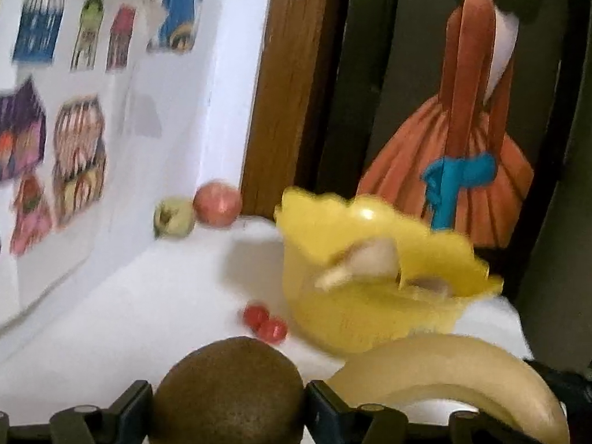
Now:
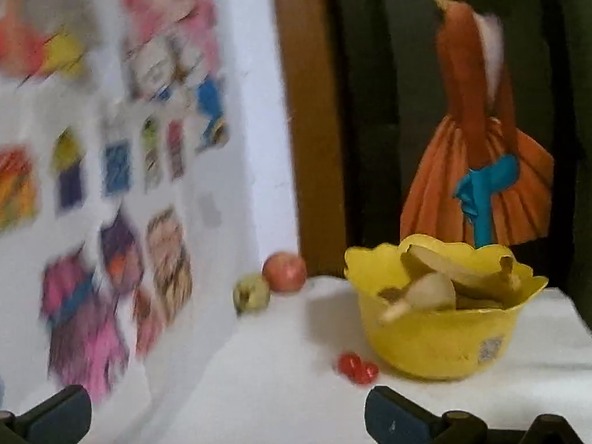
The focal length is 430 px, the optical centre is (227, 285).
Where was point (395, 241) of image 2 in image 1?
[347, 203]
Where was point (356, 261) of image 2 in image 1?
[296, 209]
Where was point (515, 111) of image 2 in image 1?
[508, 114]
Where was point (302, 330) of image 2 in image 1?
[218, 270]
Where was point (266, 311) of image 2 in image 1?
[185, 241]
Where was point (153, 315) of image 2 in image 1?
[42, 210]
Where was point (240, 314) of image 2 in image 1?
[157, 236]
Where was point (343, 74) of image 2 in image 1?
[337, 22]
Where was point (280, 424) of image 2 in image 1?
[160, 365]
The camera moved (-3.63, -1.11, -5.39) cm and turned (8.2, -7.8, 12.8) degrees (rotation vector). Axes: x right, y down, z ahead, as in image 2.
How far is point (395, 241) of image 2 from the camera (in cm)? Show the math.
In image 1: (347, 203)
Lens distortion: too large to triangulate
Estimated depth ~ 90.6 cm
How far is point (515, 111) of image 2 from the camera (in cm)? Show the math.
In image 1: (508, 114)
Lens distortion: too large to triangulate
Estimated depth ~ 86.3 cm
